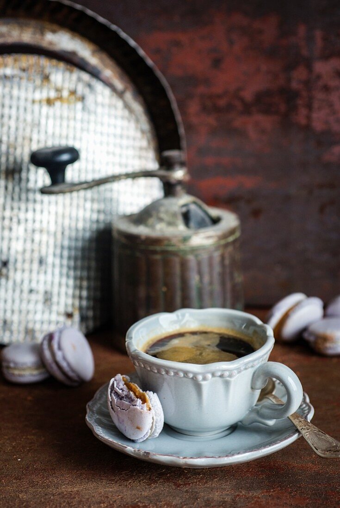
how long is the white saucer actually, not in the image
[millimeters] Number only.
127
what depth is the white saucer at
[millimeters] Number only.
543
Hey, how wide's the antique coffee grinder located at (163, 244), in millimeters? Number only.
120
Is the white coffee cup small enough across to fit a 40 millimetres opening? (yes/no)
No.
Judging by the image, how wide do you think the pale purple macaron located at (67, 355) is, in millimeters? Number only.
44
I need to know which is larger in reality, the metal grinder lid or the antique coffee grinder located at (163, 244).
antique coffee grinder
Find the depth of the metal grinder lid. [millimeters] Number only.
724
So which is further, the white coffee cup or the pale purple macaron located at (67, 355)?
pale purple macaron
